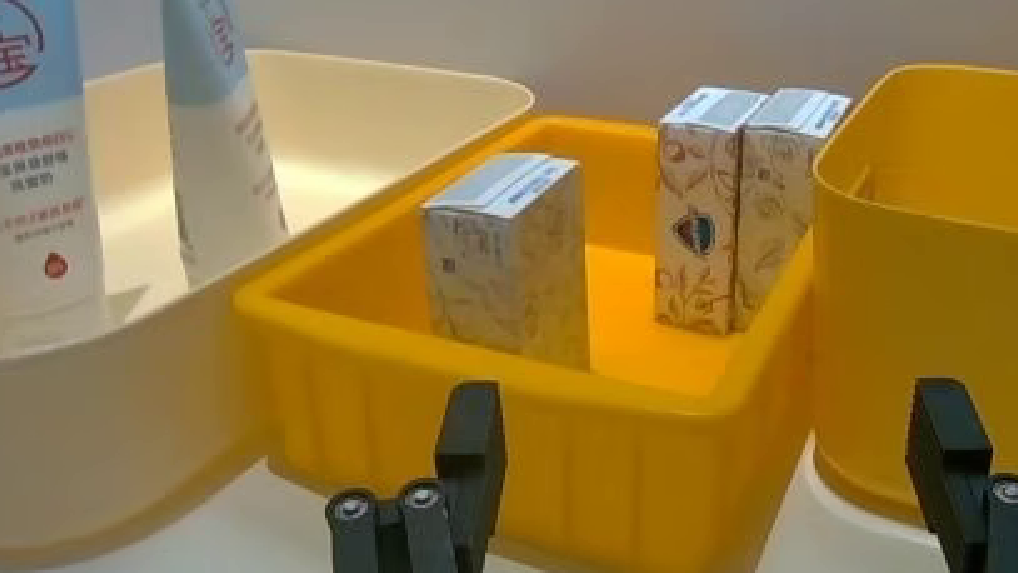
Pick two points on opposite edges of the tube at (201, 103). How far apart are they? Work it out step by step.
Physical span ≈ 3.7 cm
Edge pixels: (169, 111), (252, 93)
Span in pixels = sqrt((252 - 169)^2 + (111 - 93)^2) = 85 px
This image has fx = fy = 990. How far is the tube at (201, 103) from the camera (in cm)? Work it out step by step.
Depth = focal length * physical span / span in pixels = 990 * 3.7 / 85 = 43.1 cm
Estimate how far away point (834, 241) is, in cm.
31.6
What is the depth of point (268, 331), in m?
0.325
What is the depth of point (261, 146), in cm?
43.9
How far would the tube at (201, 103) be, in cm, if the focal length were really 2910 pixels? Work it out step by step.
Depth = focal length * physical span / span in pixels = 2910 * 3.7 / 85 = 126.7 cm
